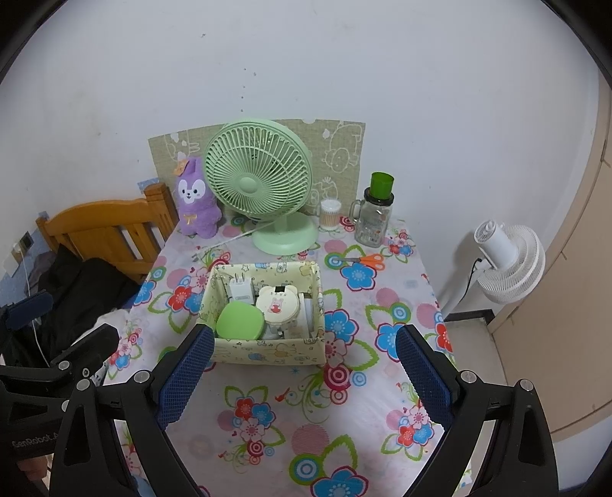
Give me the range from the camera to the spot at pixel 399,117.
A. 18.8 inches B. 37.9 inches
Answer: A. 18.8 inches
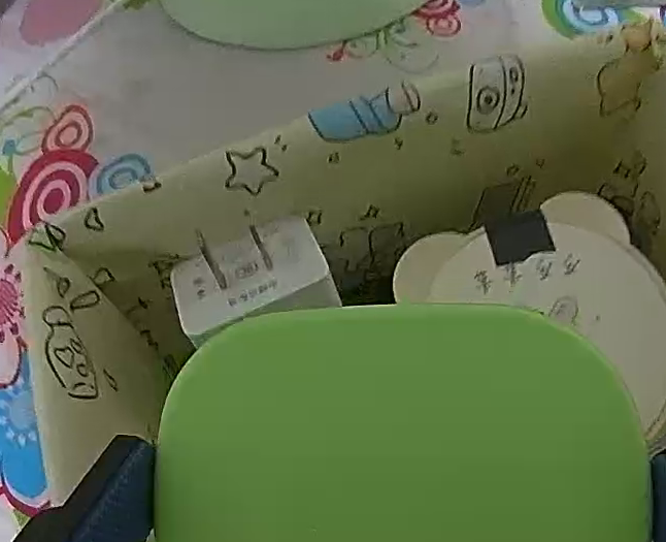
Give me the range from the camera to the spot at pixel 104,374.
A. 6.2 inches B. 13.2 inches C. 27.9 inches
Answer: A. 6.2 inches
